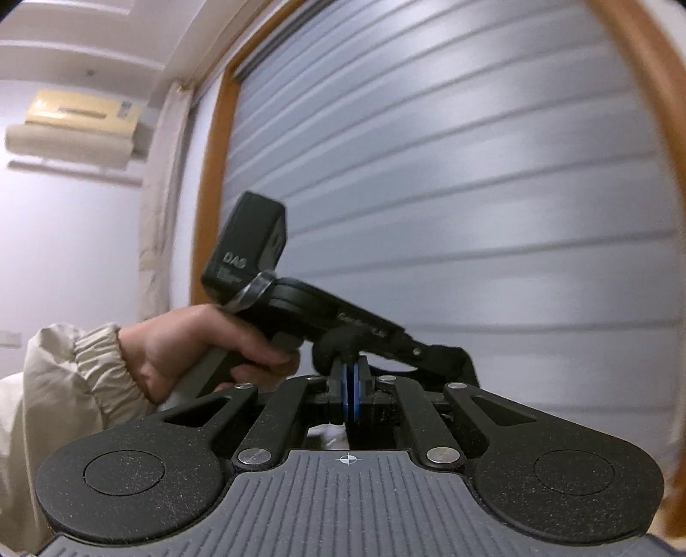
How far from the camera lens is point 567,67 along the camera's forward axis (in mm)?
318

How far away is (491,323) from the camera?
432 millimetres

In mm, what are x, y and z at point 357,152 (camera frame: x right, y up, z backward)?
(11, 284, -628)

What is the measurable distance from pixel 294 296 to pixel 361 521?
132 mm

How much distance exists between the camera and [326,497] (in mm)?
47

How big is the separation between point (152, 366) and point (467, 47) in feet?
2.148

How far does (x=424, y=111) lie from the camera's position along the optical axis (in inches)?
20.18

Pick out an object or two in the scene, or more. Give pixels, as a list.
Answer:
- air conditioner [81,124]

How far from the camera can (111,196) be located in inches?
52.35

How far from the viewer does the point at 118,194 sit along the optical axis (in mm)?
1359

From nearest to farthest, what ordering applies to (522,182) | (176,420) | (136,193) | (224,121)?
(176,420) → (522,182) → (224,121) → (136,193)

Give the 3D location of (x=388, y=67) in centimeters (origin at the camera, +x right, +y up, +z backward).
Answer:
(7.7, 47.7, -57.1)

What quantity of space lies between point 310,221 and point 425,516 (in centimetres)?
72.7

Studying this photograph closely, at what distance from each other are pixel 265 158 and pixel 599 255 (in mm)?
900

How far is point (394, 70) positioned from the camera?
560 mm

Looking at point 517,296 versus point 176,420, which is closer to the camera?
point 176,420

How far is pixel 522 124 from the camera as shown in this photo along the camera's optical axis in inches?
15.21

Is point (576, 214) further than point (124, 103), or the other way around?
point (124, 103)
